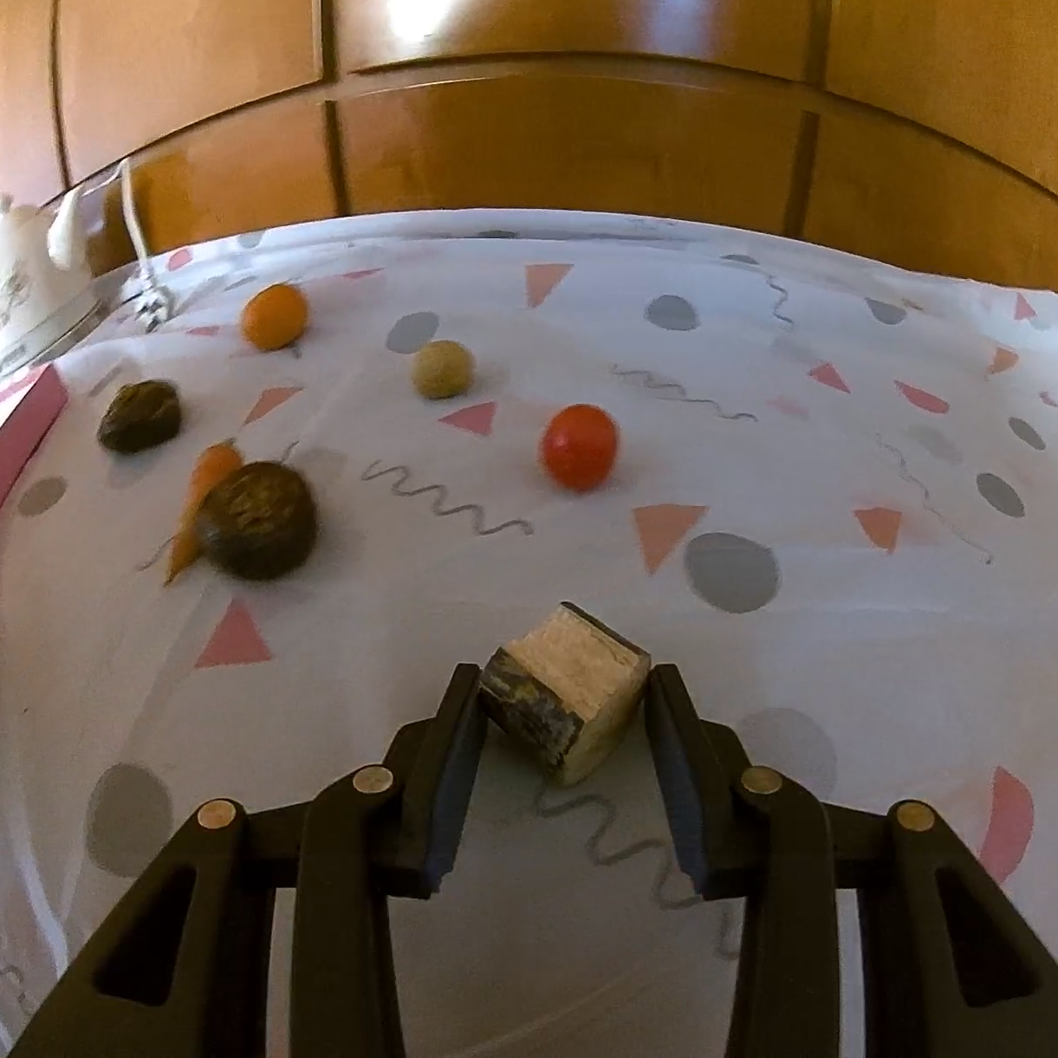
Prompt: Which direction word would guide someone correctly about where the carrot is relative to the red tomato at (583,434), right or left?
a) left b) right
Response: a

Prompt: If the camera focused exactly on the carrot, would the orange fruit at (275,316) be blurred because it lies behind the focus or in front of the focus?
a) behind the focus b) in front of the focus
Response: a

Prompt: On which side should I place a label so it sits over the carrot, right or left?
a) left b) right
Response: a

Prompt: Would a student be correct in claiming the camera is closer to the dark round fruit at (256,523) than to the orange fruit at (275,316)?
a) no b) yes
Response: b

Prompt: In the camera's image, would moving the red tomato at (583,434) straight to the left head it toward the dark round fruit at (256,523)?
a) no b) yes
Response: b

